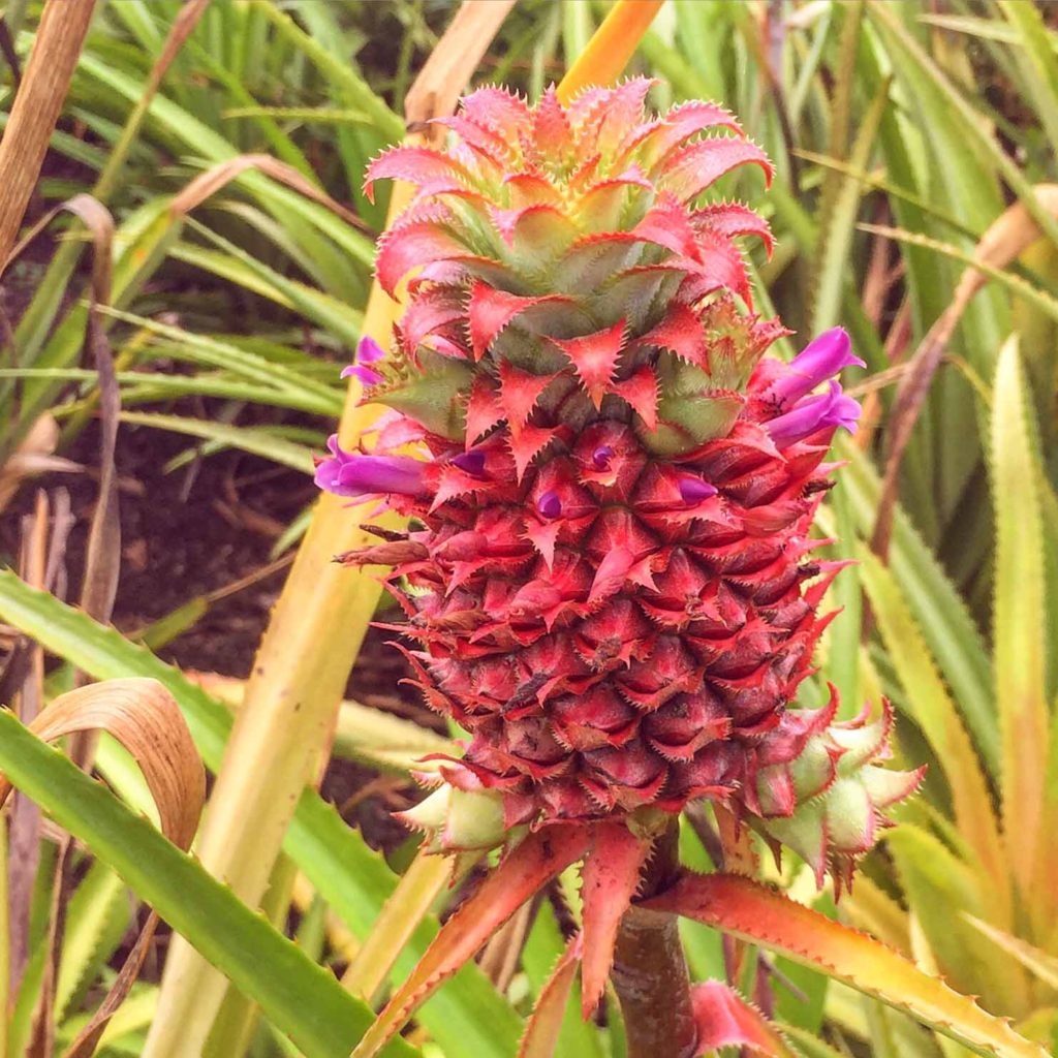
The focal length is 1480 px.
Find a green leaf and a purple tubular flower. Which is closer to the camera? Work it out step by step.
Green leaf: at (1017, 616), depth: about 48.3 cm
Purple tubular flower: at (369, 473), depth: about 29.6 cm
Compare the depths: 29.6 < 48.3
Closer: purple tubular flower
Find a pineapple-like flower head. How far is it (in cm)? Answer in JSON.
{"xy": [603, 480], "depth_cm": 27.2}
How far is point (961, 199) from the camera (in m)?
0.606
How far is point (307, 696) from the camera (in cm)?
38.5
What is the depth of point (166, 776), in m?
0.320
